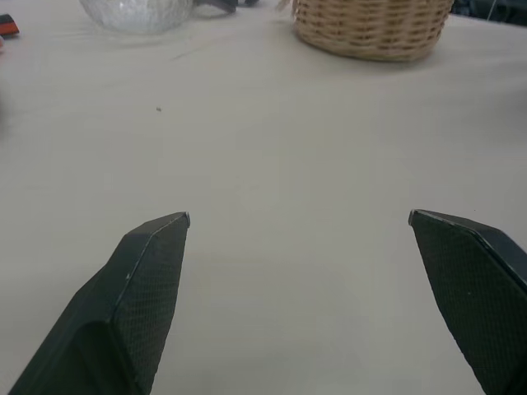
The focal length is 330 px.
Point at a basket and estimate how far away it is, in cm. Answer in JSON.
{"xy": [399, 30], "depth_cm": 37.2}
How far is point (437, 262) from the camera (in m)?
0.088
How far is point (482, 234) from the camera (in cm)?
7.3
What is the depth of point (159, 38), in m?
0.419
